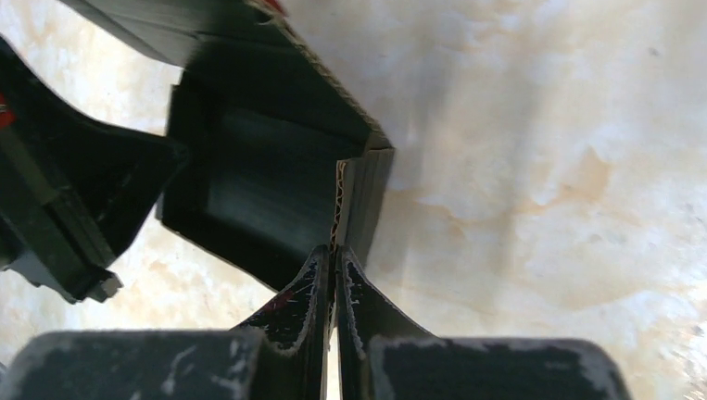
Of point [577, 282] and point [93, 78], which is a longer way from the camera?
Point [93, 78].
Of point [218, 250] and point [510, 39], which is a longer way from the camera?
Point [218, 250].
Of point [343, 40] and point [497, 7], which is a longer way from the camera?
Point [343, 40].
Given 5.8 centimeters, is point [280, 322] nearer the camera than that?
Nope.
